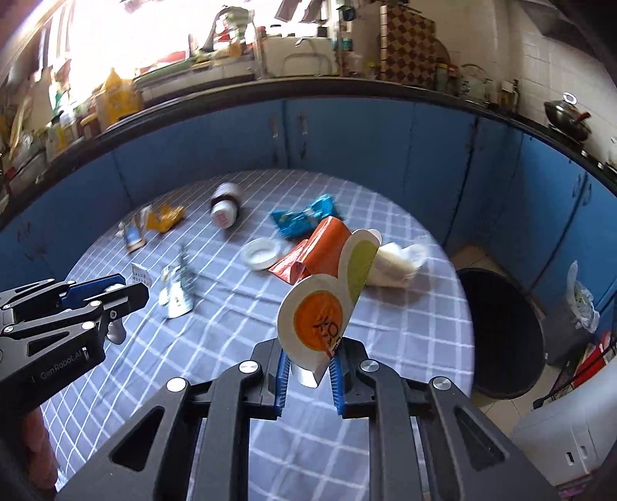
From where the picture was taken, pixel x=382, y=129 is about 53 cm away.
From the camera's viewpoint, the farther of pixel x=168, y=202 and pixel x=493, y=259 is pixel x=493, y=259.
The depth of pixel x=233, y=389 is 6 cm.
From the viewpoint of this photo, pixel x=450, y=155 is 67 cm away.
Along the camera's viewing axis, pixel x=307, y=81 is 40 cm out.
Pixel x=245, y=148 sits 45 cm from the camera.
